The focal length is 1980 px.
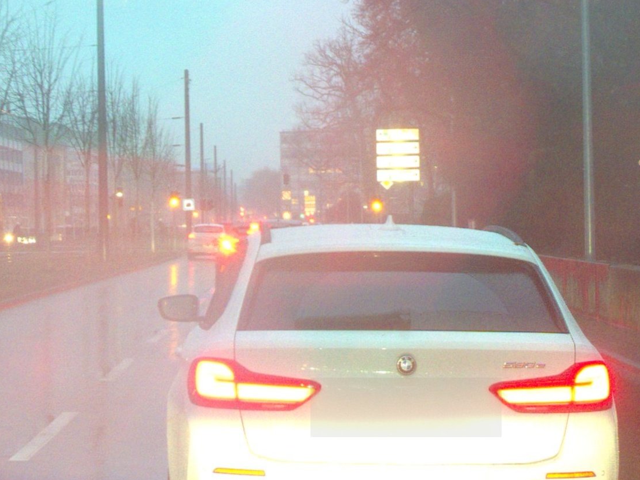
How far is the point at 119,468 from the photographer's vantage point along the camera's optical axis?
23.3 ft

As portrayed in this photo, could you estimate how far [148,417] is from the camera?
7.05m

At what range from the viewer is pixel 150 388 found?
7142mm

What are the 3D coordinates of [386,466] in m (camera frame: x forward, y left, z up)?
(7.09, -0.24, -0.80)

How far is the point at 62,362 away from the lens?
7.15 m

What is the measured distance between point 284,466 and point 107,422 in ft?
2.14

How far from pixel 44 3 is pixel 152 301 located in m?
10.1

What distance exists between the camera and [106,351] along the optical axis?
7.13m

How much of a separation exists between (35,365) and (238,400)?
0.75 metres

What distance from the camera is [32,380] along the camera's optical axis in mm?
7090

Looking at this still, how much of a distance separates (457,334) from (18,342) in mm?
1563

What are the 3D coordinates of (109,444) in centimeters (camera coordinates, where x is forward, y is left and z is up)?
(704, 75, -72)

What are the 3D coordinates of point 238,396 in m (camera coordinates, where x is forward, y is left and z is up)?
(7.15, 0.29, -0.56)

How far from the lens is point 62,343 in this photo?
7095 millimetres

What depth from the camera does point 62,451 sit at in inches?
276

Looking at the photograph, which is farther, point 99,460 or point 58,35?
point 58,35

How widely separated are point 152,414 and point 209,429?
227 millimetres

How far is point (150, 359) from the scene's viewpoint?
7142 mm

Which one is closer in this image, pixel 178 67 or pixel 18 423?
pixel 18 423

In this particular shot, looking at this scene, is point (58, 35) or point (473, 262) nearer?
point (473, 262)

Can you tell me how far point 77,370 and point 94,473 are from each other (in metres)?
0.38
